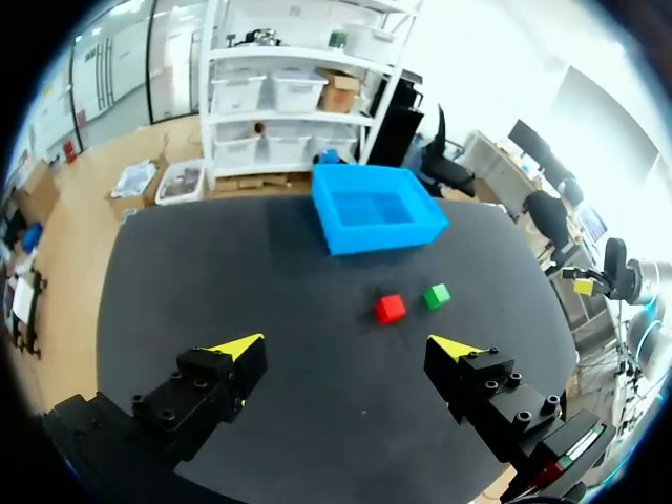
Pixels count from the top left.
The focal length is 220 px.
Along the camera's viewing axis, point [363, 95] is 1408 mm out.
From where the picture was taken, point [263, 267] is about 319 mm away.
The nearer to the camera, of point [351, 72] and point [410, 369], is point [410, 369].
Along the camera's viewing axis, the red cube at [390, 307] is 304 mm out.
